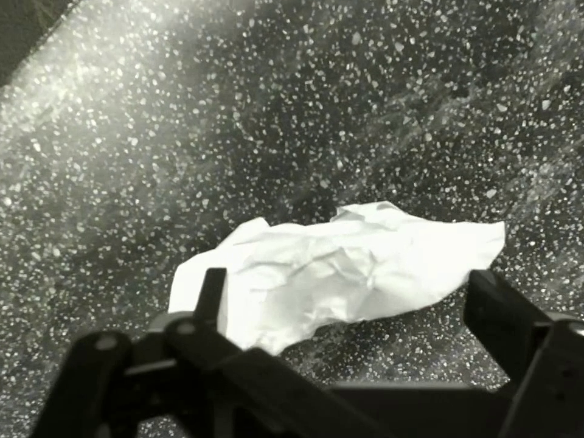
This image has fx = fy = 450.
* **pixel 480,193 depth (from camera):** 228 millimeters.
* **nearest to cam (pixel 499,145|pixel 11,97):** Pixel 11,97.
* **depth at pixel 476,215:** 233 millimeters.
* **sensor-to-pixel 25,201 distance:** 198 millimeters.
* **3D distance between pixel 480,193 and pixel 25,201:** 218 millimeters.
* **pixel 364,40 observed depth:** 194 millimeters.
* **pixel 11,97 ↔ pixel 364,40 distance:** 152 millimeters.
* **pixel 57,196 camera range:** 200 millimeters.
